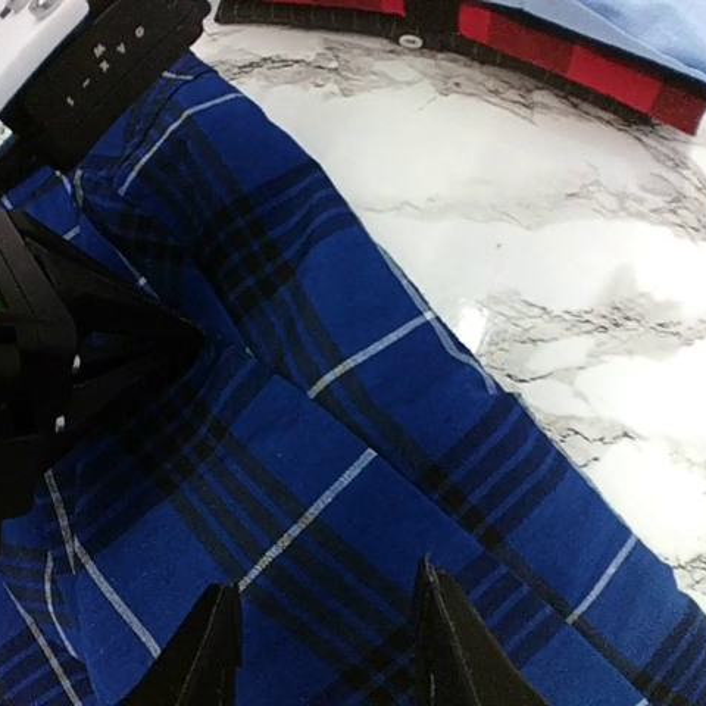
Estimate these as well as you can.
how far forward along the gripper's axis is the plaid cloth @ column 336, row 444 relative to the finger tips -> 61 mm.
